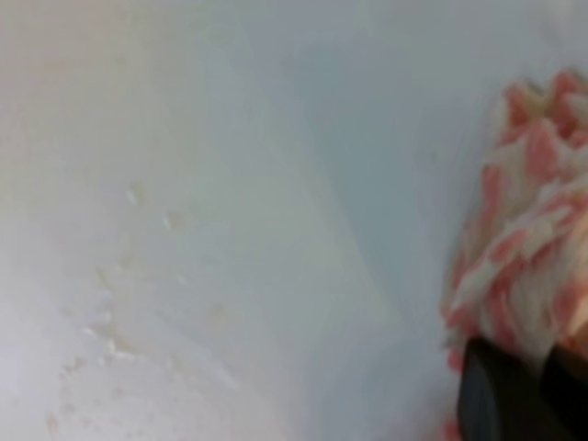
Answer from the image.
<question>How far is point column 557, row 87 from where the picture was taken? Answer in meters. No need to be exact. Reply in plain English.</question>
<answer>Point column 557, row 87 sits about 0.11 m away.</answer>
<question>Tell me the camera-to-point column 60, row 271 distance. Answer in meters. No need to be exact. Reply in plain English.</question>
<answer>Depth: 0.13 m.</answer>
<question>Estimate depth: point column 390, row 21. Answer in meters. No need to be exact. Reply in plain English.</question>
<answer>Somewhere near 0.11 m.</answer>
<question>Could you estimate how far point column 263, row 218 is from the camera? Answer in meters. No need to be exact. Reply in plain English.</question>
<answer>I'd estimate 0.12 m.</answer>
